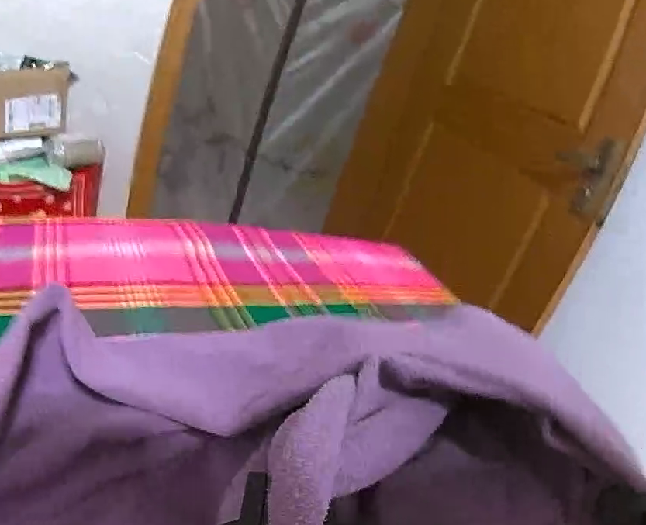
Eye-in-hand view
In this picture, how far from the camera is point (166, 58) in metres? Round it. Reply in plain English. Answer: Looking through the camera, point (166, 58) is about 1.1 m away.
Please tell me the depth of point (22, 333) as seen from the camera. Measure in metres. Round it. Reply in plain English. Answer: The camera is separated from point (22, 333) by 0.2 m.
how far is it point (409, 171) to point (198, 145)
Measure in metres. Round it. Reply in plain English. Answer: Taking depth into account, point (409, 171) and point (198, 145) are 0.7 m apart.
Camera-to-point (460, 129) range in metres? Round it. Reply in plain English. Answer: Measured from the camera, point (460, 129) is 1.3 m away.
